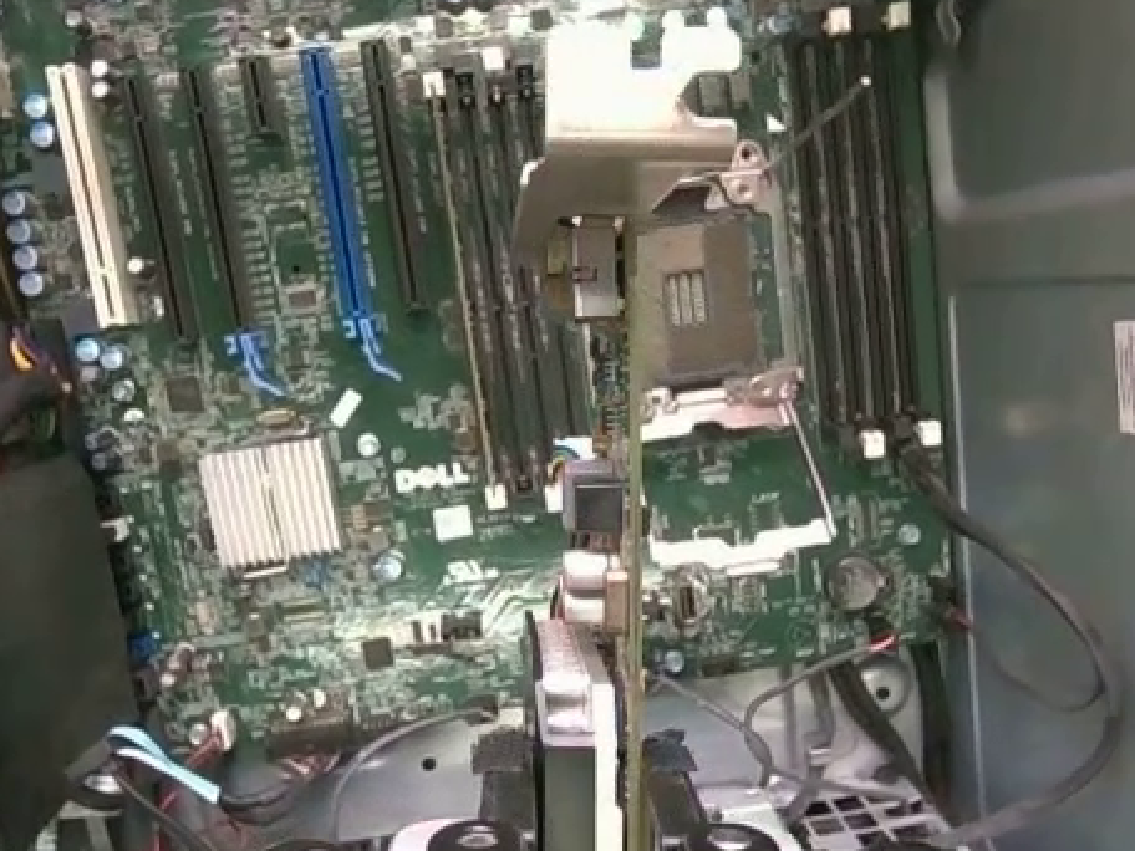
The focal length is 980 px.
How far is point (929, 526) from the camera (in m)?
0.372
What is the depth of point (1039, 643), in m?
0.323
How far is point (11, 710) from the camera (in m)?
0.261
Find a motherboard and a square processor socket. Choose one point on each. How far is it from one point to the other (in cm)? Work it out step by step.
Motherboard: pixel (270, 133), depth ≈ 33.4 cm
Square processor socket: pixel (695, 269), depth ≈ 35.0 cm
Gap across the image ≈ 15.4 cm
Depth gap = 35.0 - 33.4 = 1.6 cm
Distance = √(gap across the image² + depth gap²) = √(15.4² + 1.6²) = 15.5 cm
